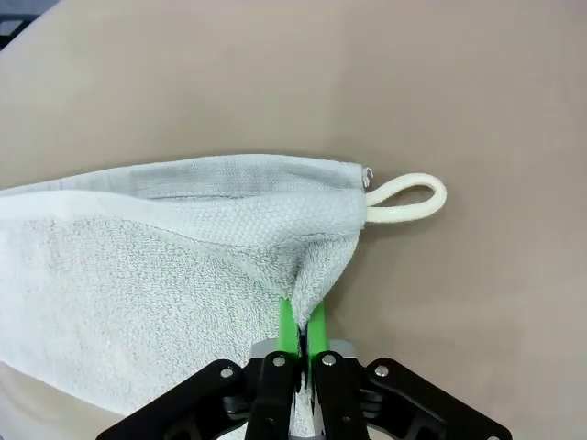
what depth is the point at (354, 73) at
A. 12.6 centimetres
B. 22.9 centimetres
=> A
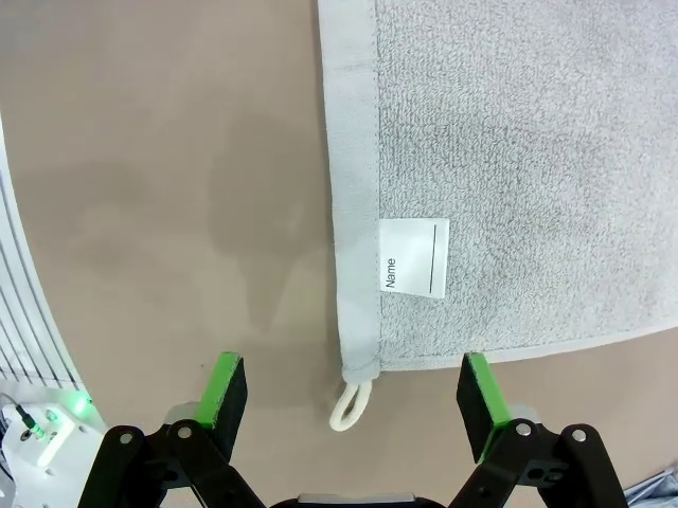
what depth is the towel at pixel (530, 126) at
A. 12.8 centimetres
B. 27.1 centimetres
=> A
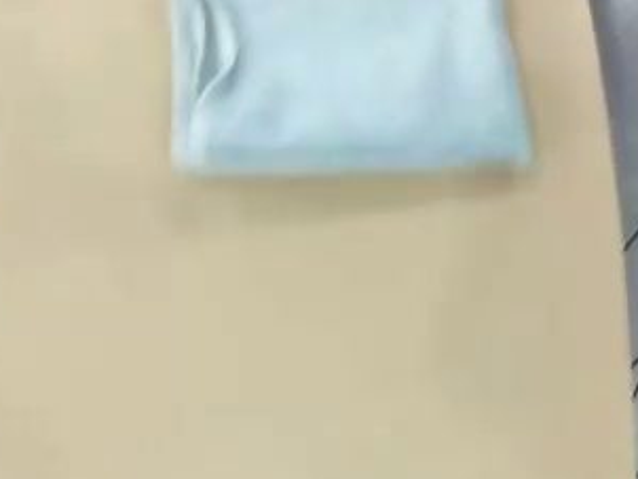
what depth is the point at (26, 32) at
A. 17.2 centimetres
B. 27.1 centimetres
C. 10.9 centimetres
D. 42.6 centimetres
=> D
